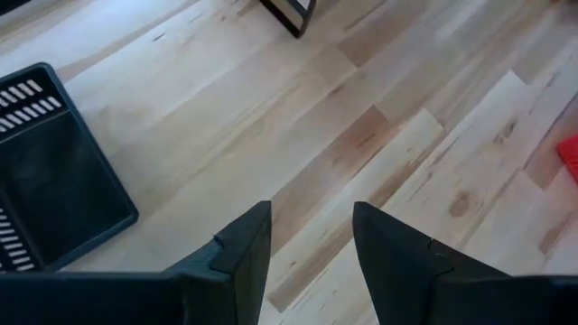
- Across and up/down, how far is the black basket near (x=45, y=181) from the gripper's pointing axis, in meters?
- left by 0.239 m / down by 0.050 m
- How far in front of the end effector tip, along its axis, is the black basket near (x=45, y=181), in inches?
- 5.9 in
